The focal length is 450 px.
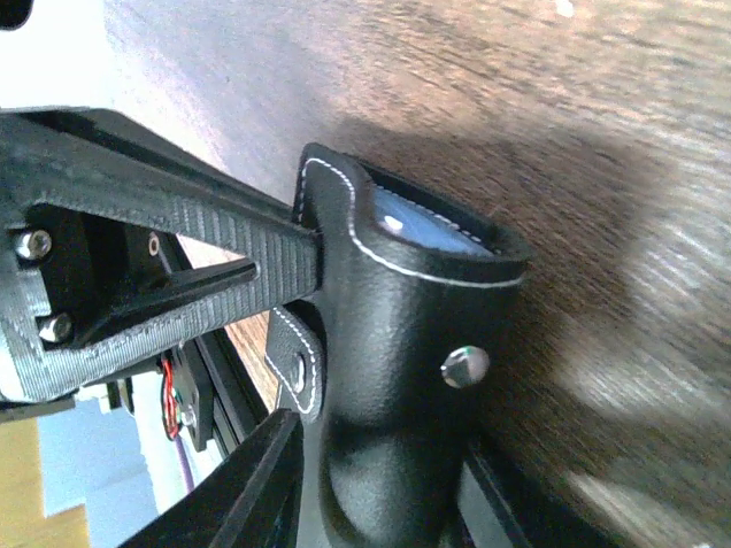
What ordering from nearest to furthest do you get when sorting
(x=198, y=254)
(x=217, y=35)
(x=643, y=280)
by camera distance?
(x=643, y=280), (x=217, y=35), (x=198, y=254)

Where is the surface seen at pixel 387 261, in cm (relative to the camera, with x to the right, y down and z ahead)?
(0.3, -0.2, 6.1)

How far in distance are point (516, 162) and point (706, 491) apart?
0.174 feet

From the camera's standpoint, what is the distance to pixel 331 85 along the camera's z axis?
0.116 meters

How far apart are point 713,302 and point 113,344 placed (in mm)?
118

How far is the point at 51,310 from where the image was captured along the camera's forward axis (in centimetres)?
10.3

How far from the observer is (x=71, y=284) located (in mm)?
108

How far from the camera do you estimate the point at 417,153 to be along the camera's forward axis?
0.307ft

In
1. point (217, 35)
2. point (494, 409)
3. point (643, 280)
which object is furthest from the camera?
point (217, 35)

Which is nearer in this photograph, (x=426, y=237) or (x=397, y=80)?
(x=426, y=237)

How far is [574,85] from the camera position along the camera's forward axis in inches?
2.52

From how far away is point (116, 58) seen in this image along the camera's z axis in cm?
38.9

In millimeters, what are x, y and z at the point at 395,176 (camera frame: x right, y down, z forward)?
(6, -21, 95)

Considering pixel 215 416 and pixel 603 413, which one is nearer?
pixel 603 413

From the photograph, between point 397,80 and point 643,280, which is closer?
point 643,280

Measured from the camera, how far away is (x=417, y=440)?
2.76 inches

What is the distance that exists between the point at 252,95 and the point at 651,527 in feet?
0.528

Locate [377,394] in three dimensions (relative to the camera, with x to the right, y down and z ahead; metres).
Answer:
(0.002, 0.018, 0.068)

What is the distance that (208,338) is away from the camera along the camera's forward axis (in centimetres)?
28.7

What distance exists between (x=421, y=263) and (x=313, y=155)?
0.059 metres

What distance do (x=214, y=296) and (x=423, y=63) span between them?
2.79 inches

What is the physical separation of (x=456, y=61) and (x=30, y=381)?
0.120 m

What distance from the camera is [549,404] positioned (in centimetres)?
7.6
